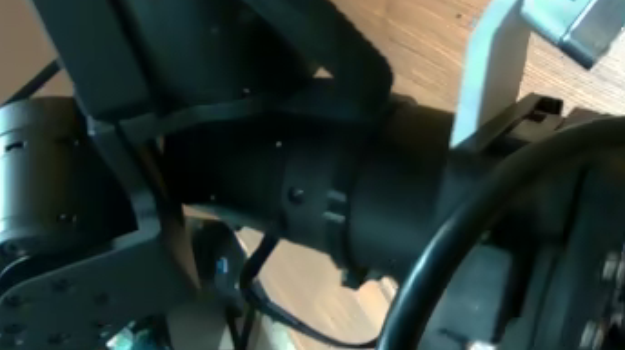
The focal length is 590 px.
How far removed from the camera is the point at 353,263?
179 mm

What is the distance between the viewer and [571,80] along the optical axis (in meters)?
0.412

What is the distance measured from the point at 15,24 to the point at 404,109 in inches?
29.04

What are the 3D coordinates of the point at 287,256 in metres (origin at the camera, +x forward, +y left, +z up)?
(0.801, 0.030, -0.110)

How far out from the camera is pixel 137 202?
17.6cm

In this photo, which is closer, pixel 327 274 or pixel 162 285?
pixel 162 285

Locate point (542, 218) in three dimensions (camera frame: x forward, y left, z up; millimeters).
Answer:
(137, -56, -11)

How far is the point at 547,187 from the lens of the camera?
0.435ft

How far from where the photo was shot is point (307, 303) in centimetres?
74.1

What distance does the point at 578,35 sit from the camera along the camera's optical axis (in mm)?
132

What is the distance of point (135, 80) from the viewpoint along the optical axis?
15.9cm

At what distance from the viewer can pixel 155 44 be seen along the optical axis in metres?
0.153

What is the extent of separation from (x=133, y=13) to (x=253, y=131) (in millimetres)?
50

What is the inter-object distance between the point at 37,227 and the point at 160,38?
0.062 meters

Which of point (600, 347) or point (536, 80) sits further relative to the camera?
point (536, 80)

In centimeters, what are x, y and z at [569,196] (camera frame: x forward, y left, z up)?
(13.3, -6.1, -0.5)

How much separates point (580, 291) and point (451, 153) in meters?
0.048

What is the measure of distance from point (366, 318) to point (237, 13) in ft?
1.696

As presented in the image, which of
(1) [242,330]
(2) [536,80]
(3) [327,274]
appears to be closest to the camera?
(2) [536,80]

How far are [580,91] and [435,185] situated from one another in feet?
0.989

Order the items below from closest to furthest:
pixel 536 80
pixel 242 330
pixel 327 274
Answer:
pixel 536 80
pixel 327 274
pixel 242 330

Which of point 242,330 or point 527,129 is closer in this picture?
point 527,129

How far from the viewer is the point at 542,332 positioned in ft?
0.484
